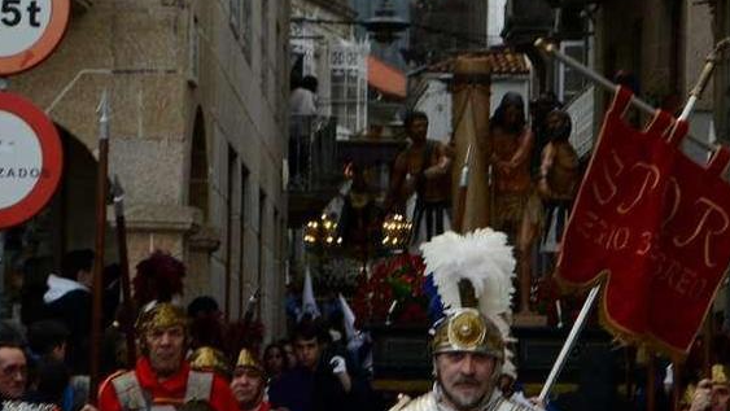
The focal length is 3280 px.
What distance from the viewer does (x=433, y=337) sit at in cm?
1177

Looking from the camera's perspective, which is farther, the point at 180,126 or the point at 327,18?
the point at 327,18

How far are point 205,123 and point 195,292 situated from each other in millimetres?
1203

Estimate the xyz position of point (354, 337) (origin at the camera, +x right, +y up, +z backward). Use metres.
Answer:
(-0.08, -1.08, -26.81)

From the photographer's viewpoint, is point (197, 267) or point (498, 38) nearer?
point (197, 267)

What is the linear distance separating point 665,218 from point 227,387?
2165 mm

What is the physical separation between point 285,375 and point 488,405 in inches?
372

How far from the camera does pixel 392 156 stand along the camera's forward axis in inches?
2653

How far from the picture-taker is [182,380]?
14559 mm

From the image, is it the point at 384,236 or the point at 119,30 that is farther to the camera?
the point at 384,236

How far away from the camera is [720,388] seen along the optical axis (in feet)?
47.4

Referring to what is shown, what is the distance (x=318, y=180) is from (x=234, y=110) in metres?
21.9

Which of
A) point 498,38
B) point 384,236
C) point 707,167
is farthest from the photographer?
point 498,38

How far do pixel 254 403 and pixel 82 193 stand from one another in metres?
6.52

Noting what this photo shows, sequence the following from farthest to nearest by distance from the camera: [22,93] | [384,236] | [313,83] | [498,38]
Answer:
[498,38], [313,83], [384,236], [22,93]

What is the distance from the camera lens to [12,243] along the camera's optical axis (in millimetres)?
23117

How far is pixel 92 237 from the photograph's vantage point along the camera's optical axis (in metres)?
22.9

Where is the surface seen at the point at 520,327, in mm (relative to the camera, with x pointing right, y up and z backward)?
(1072, -840, -22549)

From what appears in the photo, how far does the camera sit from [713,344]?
50.7 feet

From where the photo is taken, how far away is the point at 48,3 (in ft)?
47.6

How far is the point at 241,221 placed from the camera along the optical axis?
29.7m

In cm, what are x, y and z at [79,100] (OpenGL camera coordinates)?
(-180, 66, -2068)

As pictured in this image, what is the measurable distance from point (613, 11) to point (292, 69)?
15639 mm
